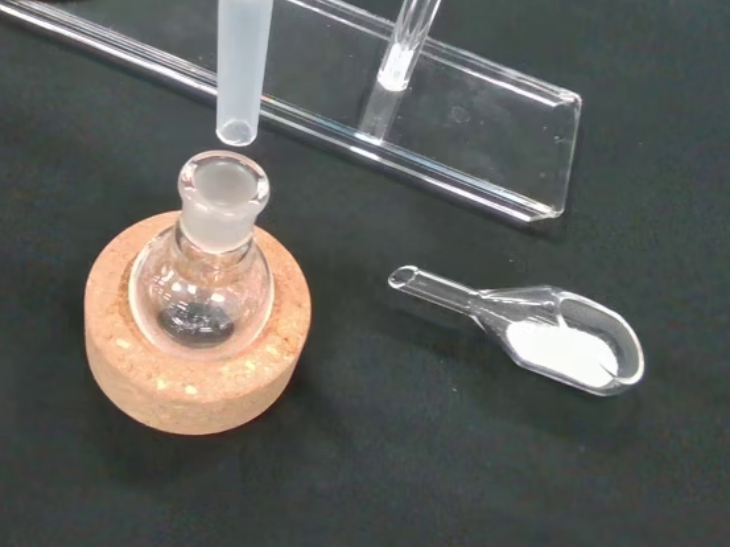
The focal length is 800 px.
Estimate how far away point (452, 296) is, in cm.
32.9
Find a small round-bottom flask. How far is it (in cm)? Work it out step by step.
Position in the image: (214, 268)
Edges: (137, 255), (264, 255)
Size in pixels = 264 - 137 = 127 px
Actual size ≈ 4.3 cm
Distance = focal length × actual size / size in pixels = 800 × 4.3 / 127 = 27.1 cm
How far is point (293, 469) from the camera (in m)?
0.281
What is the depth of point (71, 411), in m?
0.275
